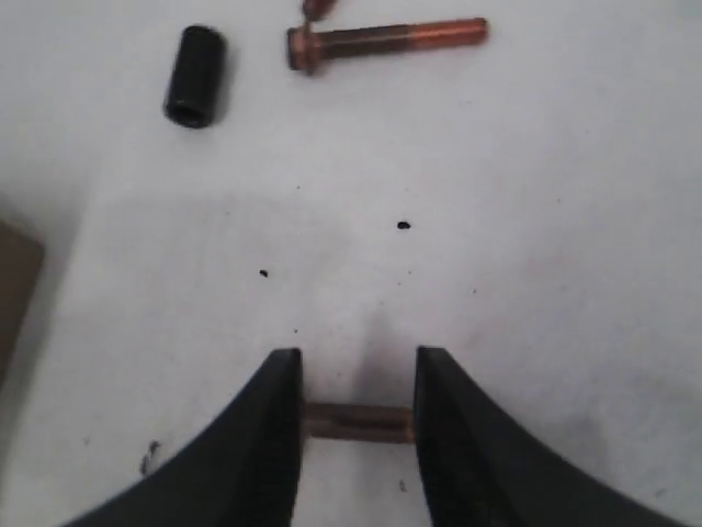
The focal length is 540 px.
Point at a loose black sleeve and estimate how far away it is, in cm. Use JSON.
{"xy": [195, 74], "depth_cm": 21.3}
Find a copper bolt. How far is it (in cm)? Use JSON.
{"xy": [358, 419], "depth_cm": 16.6}
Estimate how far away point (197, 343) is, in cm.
19.1
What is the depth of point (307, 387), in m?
0.180
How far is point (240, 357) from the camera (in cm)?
18.7
